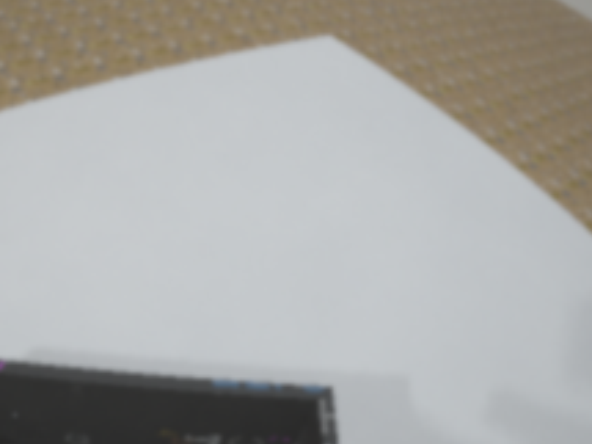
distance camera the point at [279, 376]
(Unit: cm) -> 27.4 cm
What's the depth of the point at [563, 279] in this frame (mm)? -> 376 mm
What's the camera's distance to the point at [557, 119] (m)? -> 2.541 m
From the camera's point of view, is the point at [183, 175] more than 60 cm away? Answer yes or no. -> No
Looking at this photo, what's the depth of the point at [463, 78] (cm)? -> 259.7 cm
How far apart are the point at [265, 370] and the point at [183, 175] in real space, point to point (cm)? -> 14.6 cm
